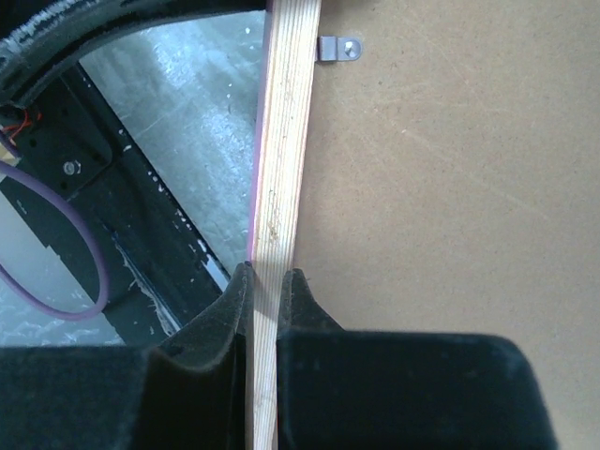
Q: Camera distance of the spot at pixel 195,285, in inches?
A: That's 12.8 in.
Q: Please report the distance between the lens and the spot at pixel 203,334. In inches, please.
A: About 3.2 in.
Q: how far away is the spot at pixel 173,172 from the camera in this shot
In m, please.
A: About 0.306 m from the camera.
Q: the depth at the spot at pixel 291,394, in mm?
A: It's about 31 mm away.
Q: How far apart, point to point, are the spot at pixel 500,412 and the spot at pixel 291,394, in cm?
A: It's about 1.6 cm.
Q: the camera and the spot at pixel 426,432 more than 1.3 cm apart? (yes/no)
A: Yes.
